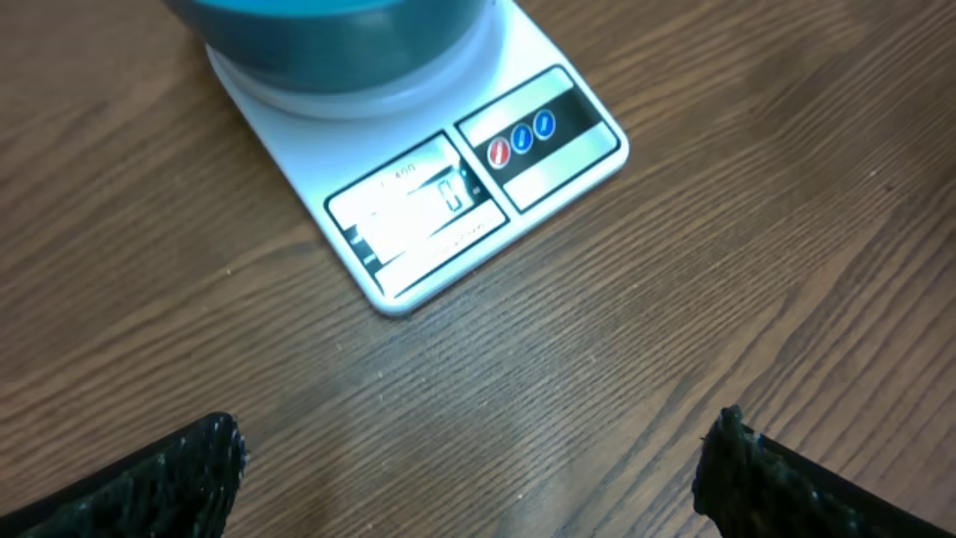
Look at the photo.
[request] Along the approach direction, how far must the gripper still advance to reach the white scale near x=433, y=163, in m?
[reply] Approximately 0.157 m
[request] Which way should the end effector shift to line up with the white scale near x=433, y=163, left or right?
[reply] Left
